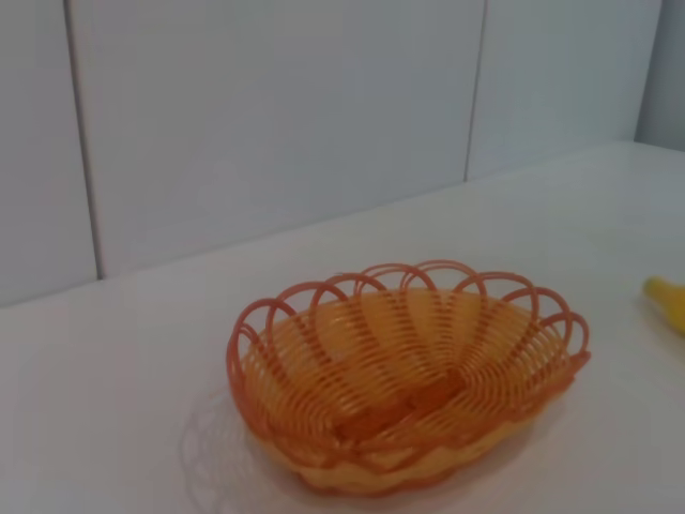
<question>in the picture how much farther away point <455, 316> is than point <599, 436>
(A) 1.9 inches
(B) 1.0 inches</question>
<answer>(A)</answer>
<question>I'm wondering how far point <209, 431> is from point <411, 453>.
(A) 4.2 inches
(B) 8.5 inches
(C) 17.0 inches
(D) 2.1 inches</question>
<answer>(A)</answer>
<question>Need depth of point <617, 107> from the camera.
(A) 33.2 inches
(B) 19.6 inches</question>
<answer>(A)</answer>
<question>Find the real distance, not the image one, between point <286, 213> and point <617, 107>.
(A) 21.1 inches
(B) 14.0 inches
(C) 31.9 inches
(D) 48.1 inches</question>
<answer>(A)</answer>
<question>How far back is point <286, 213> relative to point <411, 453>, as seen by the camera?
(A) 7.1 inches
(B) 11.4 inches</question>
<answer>(B)</answer>
